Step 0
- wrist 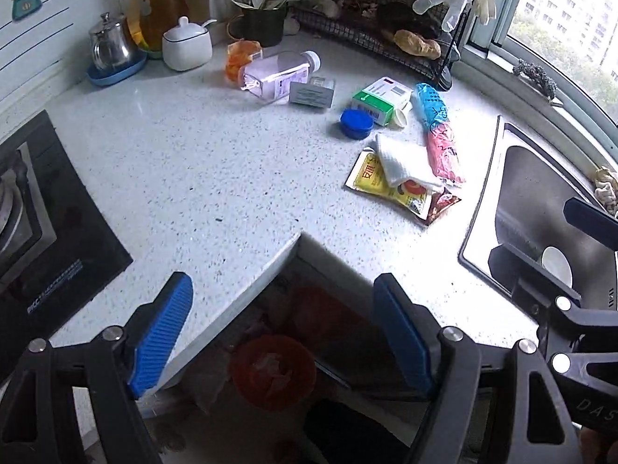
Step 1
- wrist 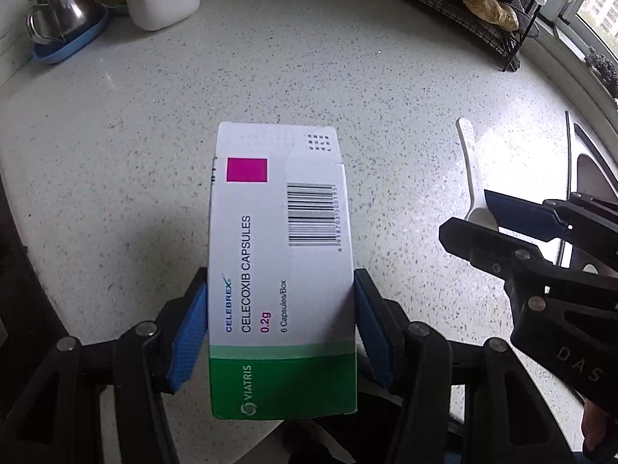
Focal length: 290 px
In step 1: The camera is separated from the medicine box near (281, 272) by 4 in.
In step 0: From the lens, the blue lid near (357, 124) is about 14 in away.
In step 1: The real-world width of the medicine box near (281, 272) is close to 2 in.
